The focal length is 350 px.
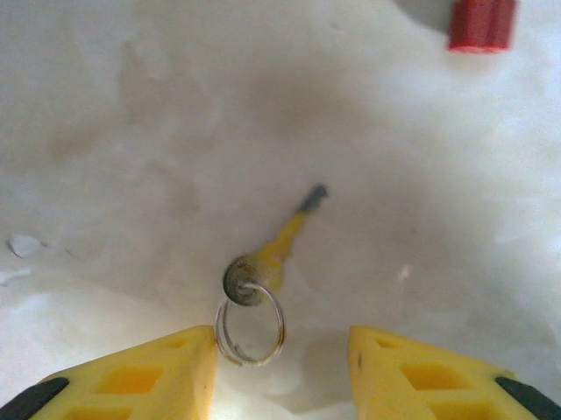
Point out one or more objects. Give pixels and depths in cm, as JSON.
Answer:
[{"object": "small key", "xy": [280, 249], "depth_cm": 9.4}]

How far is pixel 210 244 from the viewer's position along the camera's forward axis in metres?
0.094

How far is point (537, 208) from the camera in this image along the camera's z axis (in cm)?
9.3

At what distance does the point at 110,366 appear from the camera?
0.069m

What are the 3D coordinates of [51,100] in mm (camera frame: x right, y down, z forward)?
(-58, -29, 86)

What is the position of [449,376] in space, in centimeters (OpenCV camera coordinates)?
(3.4, 3.3, 7.0)

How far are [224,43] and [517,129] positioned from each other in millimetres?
78

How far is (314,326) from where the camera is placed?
0.099m

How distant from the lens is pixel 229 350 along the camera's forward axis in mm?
100

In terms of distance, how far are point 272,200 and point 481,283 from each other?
0.064m

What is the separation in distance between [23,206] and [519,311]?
0.465ft

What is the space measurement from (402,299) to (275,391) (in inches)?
1.84

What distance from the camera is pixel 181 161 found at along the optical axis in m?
0.090

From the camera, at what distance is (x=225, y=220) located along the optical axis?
0.304ft

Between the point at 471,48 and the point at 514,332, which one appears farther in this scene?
the point at 514,332

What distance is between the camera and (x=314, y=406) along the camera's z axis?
0.104 m
